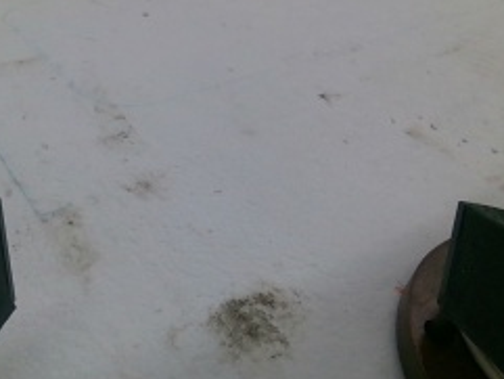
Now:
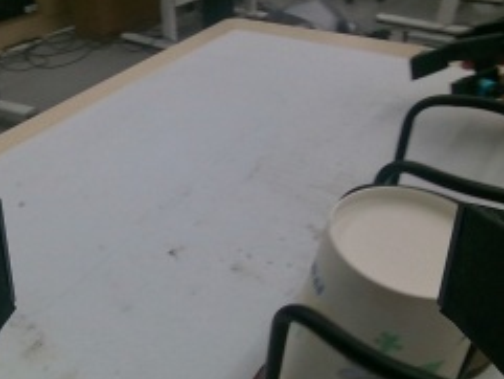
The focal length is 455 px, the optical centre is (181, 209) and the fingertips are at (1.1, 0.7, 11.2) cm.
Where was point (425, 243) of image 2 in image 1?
out of view
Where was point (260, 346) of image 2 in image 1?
[439, 225]
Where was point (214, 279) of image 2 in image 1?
[379, 136]
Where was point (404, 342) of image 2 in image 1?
out of view
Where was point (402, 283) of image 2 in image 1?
out of view
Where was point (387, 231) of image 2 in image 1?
out of view
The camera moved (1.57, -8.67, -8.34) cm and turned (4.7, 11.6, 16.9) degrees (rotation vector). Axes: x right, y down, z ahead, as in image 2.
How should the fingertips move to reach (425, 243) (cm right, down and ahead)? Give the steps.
In image 1: out of view, so can't triangulate
Depth: about 14.9 cm
Right of the camera = (x - centre x) * depth / focal length = (425 - 181) * 14.9 / 455 = 8.0 cm
Down from the camera = (y - centre y) * depth / focal length = (243 - 209) * 14.9 / 455 = 1.1 cm
From the fingertips = (right, down, depth) - fingertips = (8.0, 1.1, 14.9) - (1.1, 0.7, 11.2) = (6.9, 0.4, 3.7) cm
Would closing now pinch that exact spot? no
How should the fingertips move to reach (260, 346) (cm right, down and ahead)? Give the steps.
In image 1: (439, 225)
Lens distortion: small
With the camera's turn undone = (439, 225) rotated by (-4.7, -11.6, -16.9) degrees = (329, 203)
Parallax in y = 203 - 346 = -143 px
Pixels from centre = 203 - 209 = -6 px
Depth = (focal length * move down - pixels from centre * move ahead) / parallax = (455 * (-8.67) - (-6) * (-8.34)) / (-143) = (-3944.85 - 50.04) / (-143) = -3994.89 / (-143) = 27.9 cm
Right of the camera = (x - centre x) * depth / focal length = (260 - 181) * 27.9 / 455 = 4.8 cm
Down from the camera = (y - centre y) * depth / focal length = (346 - 209) * 27.9 / 455 = 8.4 cm
From the fingertips = (right, down, depth) - fingertips = (4.8, 8.4, 27.9) - (1.1, 0.7, 11.2) = (3.7, 7.7, 16.7) cm
Would closing now pinch that exact spot? no
